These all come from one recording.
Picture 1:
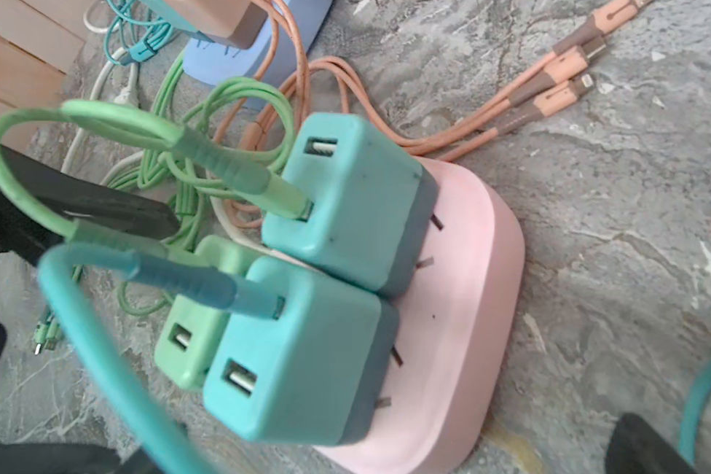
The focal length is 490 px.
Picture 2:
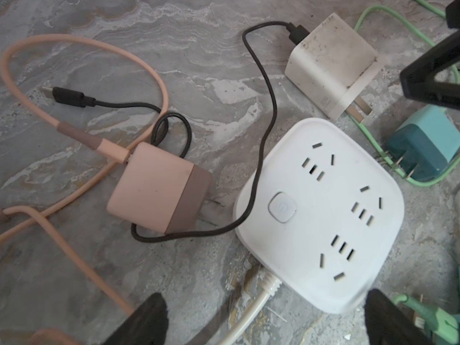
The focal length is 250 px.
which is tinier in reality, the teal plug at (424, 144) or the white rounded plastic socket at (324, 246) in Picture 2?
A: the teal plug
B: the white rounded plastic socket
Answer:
A: the teal plug
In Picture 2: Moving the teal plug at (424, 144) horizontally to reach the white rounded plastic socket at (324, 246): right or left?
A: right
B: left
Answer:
B: left
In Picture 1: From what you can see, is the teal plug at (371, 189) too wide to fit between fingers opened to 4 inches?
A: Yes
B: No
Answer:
B: No
